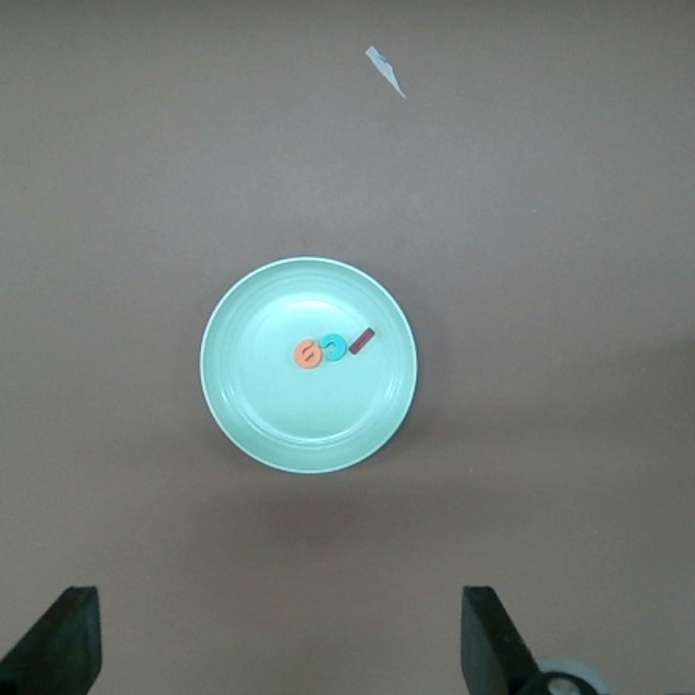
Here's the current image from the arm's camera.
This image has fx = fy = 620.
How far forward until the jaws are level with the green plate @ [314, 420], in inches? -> Approximately 16.3 in
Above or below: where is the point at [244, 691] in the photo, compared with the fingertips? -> Below
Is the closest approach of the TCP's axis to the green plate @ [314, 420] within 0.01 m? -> No
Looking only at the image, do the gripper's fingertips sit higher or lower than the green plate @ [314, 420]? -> Lower
